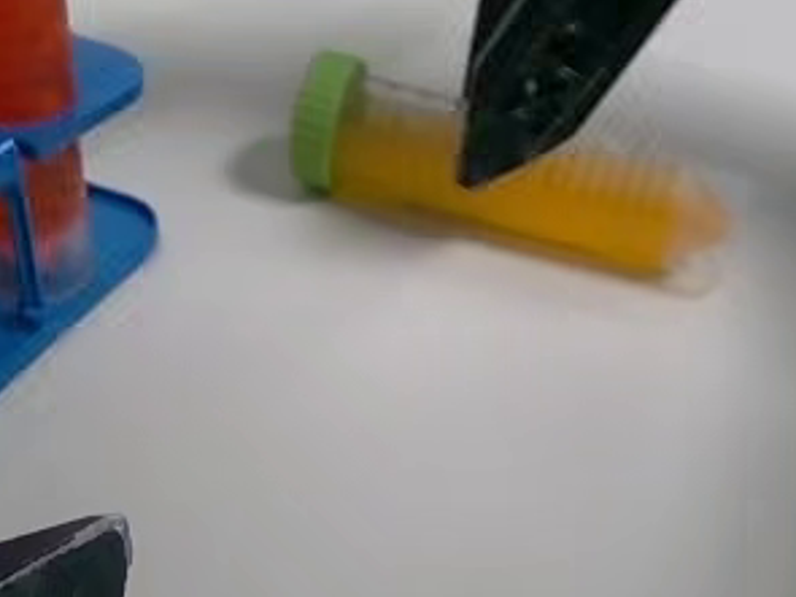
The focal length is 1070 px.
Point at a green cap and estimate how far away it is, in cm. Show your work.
Position in the image: (333, 85)
Edges: (300, 183), (343, 54)
Size in pixels = √((343 − 300)² + (183 − 54)²) = 136 px
Physical size ≈ 3.3 cm
Distance = focal length × physical size ÷ size in pixels = 1070 × 3.3 ÷ 136 = 26.0 cm
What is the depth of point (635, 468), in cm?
21.9
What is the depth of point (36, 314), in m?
0.22
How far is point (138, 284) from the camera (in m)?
0.25
